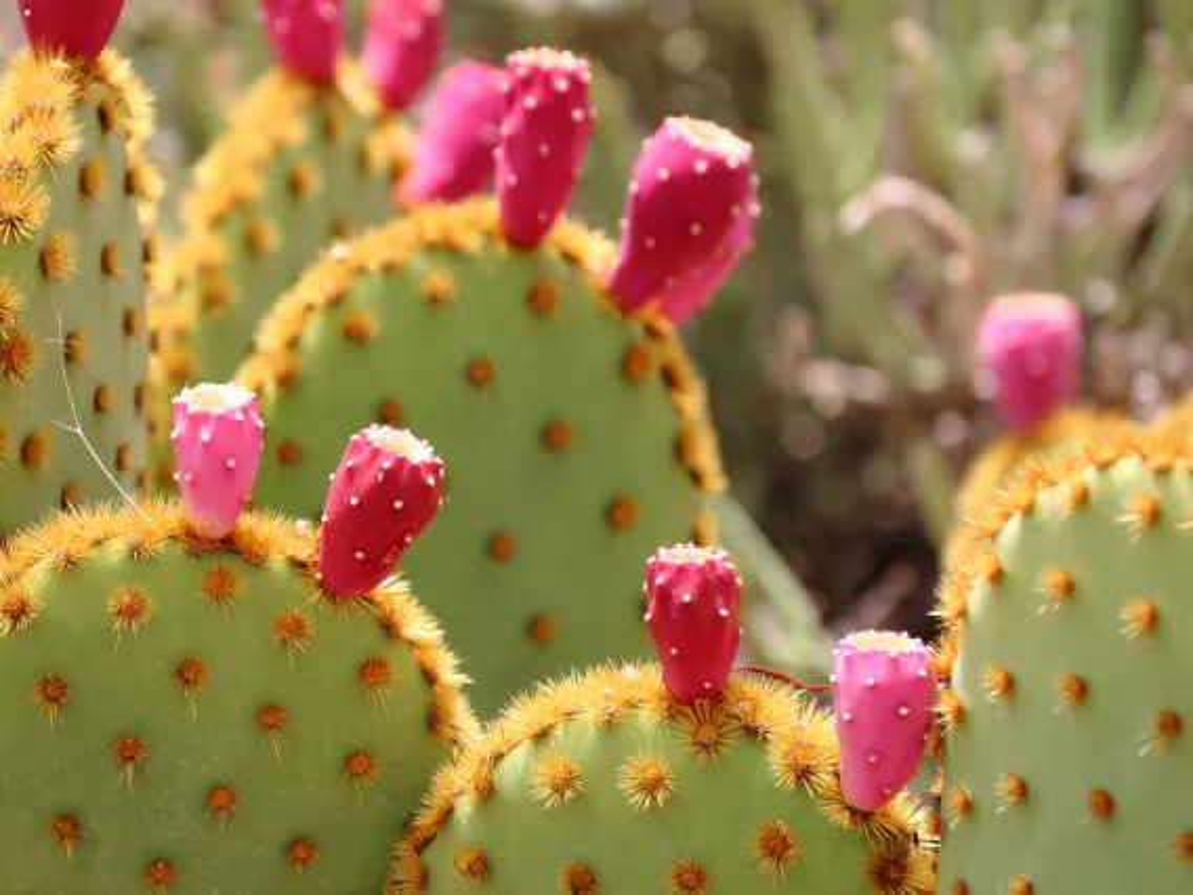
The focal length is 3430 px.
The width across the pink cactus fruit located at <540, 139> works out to 1.8 centimetres.
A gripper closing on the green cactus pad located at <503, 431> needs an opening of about 10.9 centimetres.
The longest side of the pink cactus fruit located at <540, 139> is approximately 4.1 centimetres.
